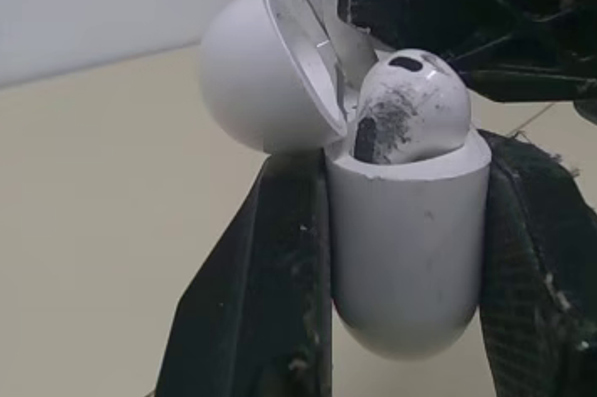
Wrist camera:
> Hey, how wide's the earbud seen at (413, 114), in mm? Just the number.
14
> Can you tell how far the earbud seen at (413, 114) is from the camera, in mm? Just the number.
77
